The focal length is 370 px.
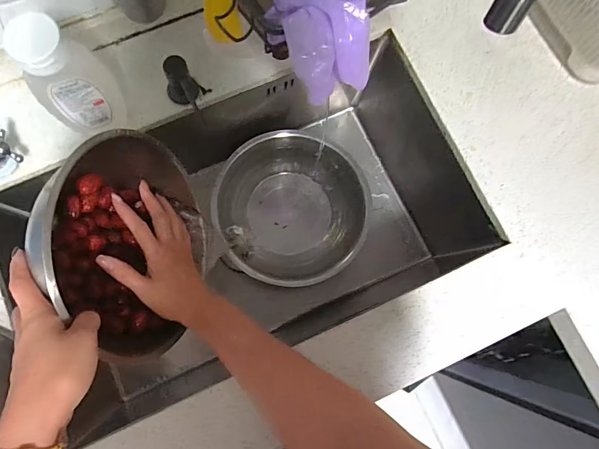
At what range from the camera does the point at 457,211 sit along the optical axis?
607 mm

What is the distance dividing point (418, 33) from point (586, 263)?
39.4 cm

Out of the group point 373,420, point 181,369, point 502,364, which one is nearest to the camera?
point 373,420

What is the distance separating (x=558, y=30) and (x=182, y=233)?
0.578m

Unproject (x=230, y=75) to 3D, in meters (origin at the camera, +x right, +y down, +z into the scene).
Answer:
(-0.099, -0.211, 0.523)

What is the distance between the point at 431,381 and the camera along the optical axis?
1.348 meters

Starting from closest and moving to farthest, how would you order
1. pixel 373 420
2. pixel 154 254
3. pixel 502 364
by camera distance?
pixel 373 420 → pixel 154 254 → pixel 502 364

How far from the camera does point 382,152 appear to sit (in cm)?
73.8

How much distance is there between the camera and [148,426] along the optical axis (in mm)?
434

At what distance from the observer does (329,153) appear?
683mm

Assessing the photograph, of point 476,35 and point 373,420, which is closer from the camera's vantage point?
point 373,420

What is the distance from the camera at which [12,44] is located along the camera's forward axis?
1.077ft

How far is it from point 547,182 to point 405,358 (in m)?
0.315

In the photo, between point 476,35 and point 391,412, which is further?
point 391,412

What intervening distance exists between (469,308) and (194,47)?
1.715 feet

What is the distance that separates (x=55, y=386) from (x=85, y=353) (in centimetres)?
2.9

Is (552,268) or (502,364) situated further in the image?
(502,364)

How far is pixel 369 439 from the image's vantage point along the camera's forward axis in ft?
0.993

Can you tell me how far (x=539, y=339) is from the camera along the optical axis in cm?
88.3

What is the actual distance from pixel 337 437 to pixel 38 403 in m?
0.230

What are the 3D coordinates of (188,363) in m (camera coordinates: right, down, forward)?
(-0.204, 0.254, 0.656)

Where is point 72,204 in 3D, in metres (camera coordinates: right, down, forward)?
(-0.252, -0.022, 0.391)

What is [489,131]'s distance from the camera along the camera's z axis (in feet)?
1.793
